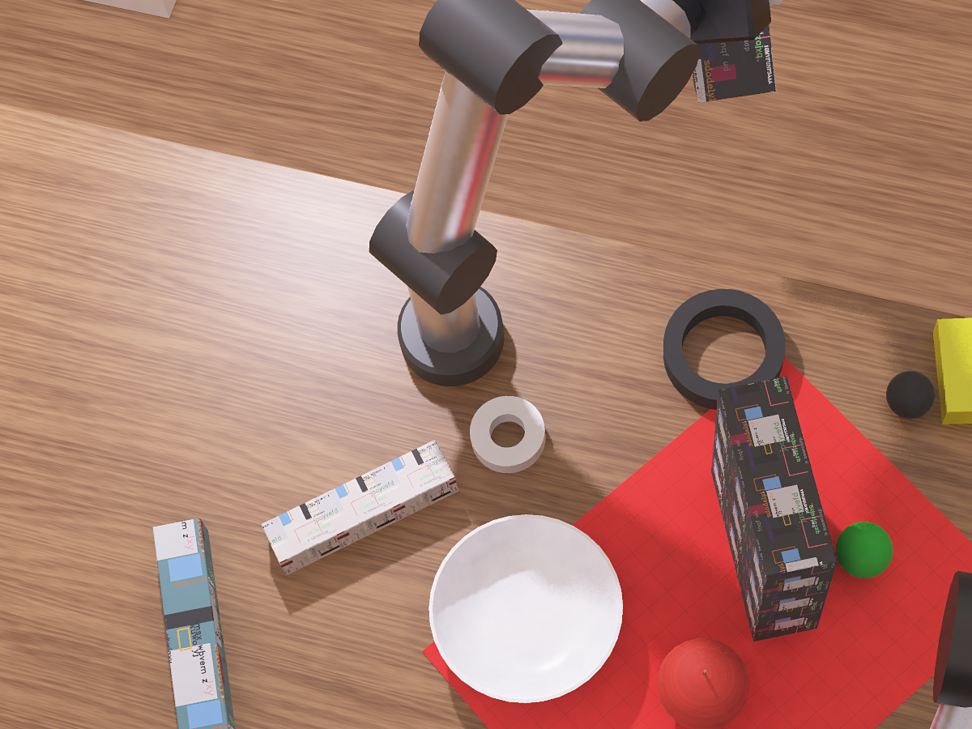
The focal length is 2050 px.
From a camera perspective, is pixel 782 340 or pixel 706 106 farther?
pixel 706 106

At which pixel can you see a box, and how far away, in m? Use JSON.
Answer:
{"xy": [771, 509], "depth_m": 1.595}

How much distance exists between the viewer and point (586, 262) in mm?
1907

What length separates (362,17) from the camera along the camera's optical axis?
2.81m

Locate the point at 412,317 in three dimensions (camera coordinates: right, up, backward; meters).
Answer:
(-0.067, 0.043, -1.860)

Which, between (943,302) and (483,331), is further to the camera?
(943,302)

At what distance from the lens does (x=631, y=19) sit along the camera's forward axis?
61.47 inches

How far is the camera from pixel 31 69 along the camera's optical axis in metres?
2.82

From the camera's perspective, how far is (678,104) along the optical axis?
2.73 meters

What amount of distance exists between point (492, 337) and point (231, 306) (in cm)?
25.5

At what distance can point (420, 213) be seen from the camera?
1.65 meters

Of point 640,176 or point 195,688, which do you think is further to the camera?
point 640,176

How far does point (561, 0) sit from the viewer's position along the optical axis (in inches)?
110.27

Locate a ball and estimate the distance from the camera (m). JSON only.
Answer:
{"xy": [910, 394], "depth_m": 1.791}

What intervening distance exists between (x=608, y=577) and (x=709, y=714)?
5.97 inches

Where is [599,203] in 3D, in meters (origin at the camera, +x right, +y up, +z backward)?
(0.149, 0.210, -2.679)

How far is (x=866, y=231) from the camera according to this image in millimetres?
2637

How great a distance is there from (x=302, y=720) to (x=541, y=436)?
324 millimetres

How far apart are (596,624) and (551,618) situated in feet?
0.14
